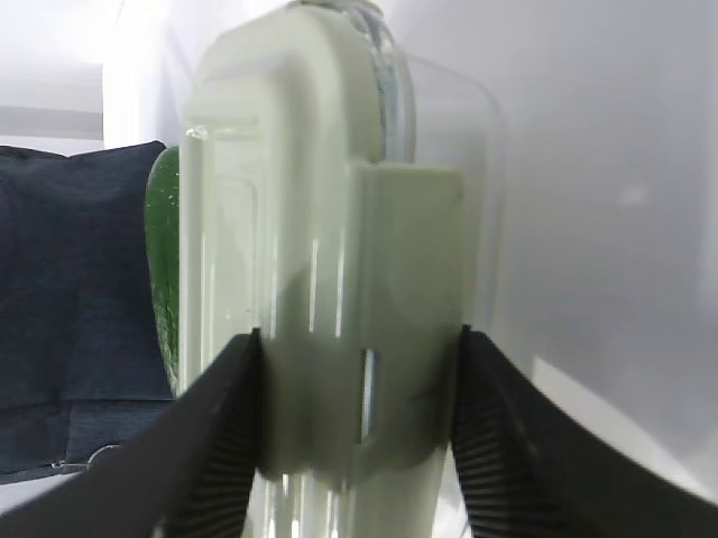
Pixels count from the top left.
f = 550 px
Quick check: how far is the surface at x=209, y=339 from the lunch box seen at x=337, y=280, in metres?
0.073 meters.
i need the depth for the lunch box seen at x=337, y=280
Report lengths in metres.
0.095 meters.
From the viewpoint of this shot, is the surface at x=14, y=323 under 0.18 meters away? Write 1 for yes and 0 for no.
0
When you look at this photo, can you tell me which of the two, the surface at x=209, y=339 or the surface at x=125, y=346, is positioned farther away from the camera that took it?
The surface at x=125, y=346.
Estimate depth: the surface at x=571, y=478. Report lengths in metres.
0.067 meters.
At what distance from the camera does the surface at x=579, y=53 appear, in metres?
0.117 meters.
